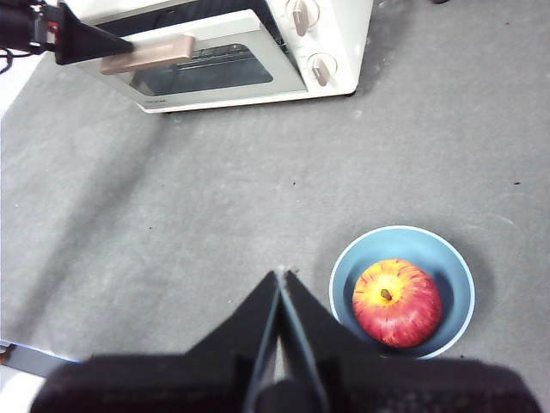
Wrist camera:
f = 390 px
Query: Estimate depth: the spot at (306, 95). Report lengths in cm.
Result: 52.7 cm
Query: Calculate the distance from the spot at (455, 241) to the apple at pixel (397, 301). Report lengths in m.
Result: 0.116 m
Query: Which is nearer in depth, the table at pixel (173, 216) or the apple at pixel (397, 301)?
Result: the apple
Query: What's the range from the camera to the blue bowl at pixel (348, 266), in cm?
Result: 37.3 cm
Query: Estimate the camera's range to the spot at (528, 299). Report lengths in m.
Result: 0.344 m
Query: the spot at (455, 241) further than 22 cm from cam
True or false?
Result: true
